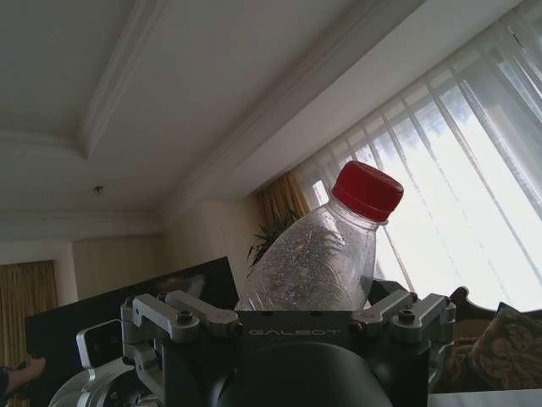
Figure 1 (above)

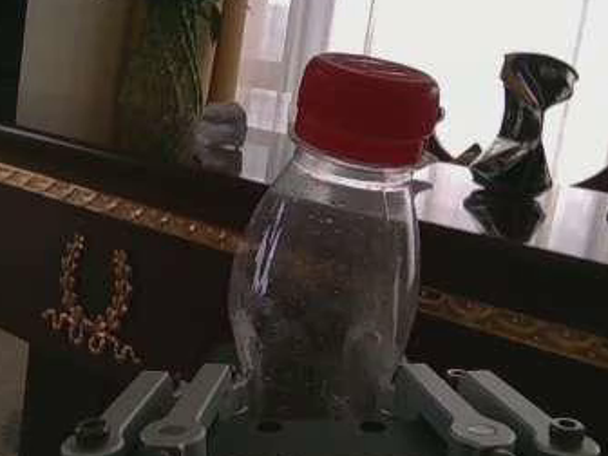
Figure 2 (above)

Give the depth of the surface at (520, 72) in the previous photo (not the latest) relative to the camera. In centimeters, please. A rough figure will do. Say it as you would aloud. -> Two hundred four centimetres.
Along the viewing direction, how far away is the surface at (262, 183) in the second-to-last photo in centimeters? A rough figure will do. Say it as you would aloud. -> Three hundred twenty-one centimetres.
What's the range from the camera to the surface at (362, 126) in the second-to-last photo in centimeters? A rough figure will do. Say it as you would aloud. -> Two hundred eighty-two centimetres.
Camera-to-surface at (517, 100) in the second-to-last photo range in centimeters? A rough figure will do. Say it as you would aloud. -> Two hundred five centimetres.
